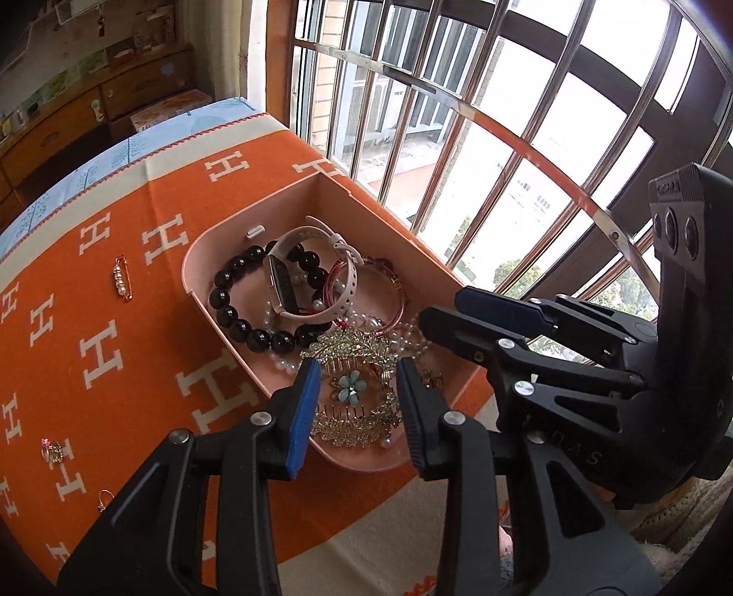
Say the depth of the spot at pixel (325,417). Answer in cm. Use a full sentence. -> Seen from the camera, the spot at pixel (325,417) lies at a depth of 15.1 cm.
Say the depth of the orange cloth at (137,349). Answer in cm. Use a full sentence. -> Seen from the camera, the orange cloth at (137,349) lies at a depth of 15.6 cm.
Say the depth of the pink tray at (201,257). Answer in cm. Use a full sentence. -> Seen from the camera, the pink tray at (201,257) lies at a depth of 16.4 cm.
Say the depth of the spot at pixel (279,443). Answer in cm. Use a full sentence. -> Seen from the camera, the spot at pixel (279,443) lies at a depth of 7.0 cm.
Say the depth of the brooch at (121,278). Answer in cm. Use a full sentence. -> Seen from the camera, the brooch at (121,278) lies at a depth of 17.7 cm.
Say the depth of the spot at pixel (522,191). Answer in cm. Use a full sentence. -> Seen from the camera, the spot at pixel (522,191) lies at a depth of 37.8 cm.
